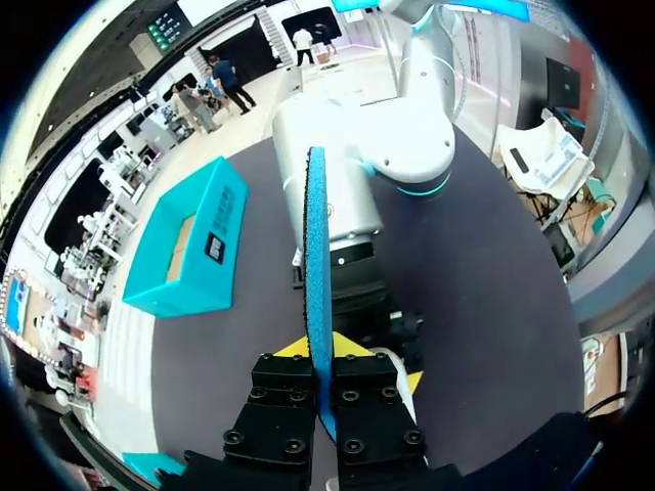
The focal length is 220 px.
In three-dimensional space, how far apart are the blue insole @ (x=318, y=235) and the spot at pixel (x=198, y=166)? 395.9 centimeters
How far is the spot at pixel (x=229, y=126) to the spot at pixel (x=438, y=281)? 480.6 centimeters
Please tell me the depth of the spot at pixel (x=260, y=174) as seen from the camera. 62.1 centimeters
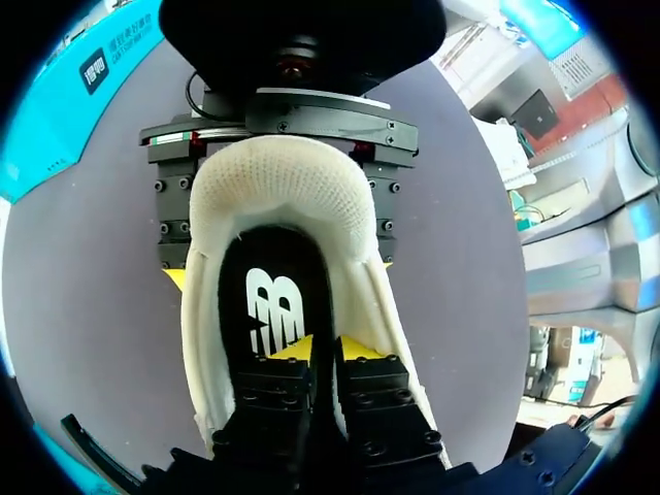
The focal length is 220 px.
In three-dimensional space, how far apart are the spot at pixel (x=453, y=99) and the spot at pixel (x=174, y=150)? 49.2 centimeters
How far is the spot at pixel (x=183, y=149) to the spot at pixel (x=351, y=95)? 7.6 centimeters
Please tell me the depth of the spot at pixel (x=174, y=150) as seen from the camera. 6.9 centimeters
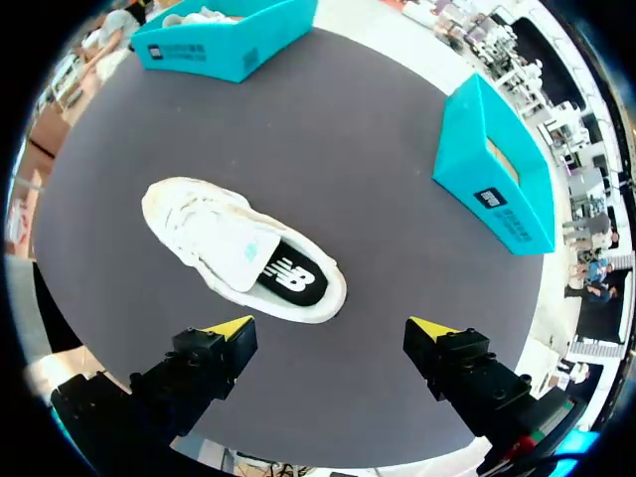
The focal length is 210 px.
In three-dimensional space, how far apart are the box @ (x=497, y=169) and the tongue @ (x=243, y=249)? 36.6 centimeters
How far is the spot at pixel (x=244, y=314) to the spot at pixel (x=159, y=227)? 16.1 centimeters
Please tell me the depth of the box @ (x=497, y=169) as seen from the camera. 23.7 centimeters
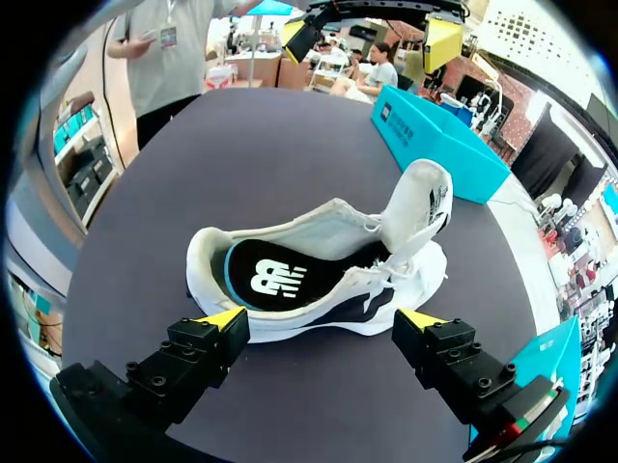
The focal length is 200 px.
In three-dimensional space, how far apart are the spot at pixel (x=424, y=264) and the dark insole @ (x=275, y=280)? 15.3 centimeters
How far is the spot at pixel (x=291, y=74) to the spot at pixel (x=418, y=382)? 323.5 centimeters
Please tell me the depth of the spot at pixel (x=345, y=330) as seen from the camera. 21.0 centimeters
